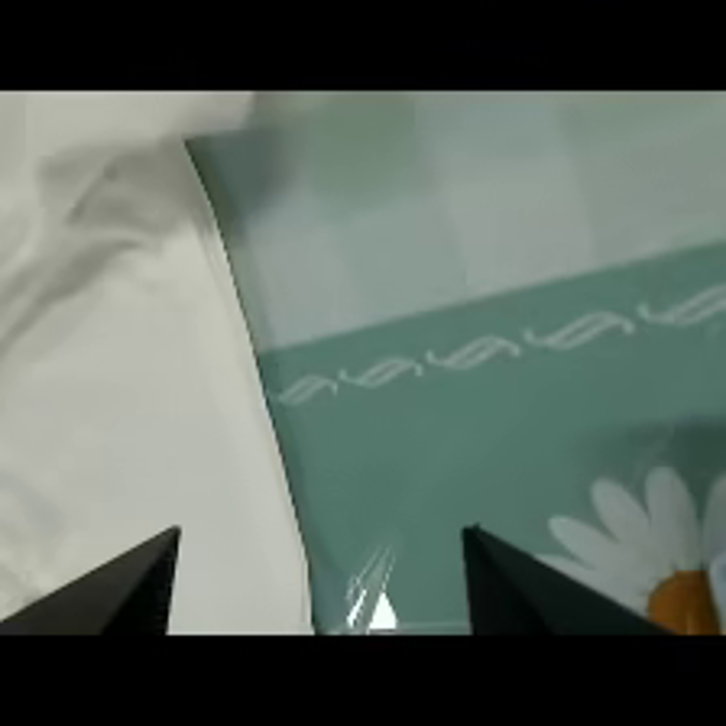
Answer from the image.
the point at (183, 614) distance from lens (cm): 40
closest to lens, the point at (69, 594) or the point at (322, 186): point at (69, 594)
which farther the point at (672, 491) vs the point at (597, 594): point at (672, 491)
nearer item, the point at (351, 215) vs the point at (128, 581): point at (128, 581)
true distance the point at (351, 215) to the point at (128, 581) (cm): 16
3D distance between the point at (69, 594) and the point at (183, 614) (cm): 26
